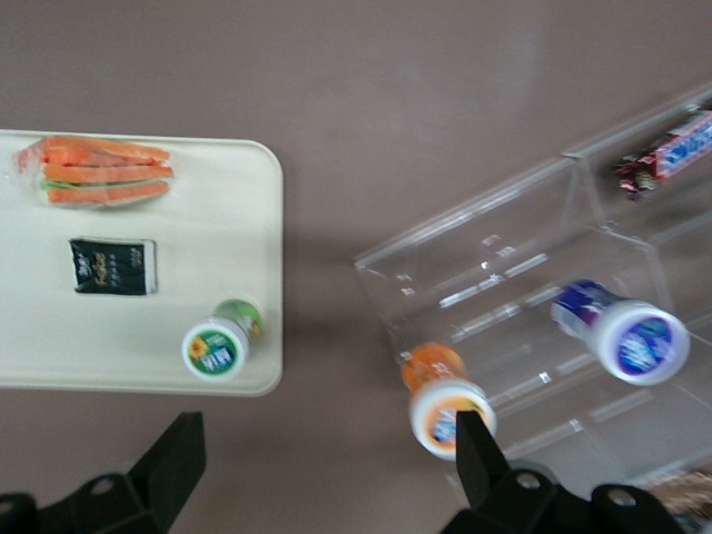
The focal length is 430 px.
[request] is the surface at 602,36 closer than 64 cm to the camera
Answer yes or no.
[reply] Yes.
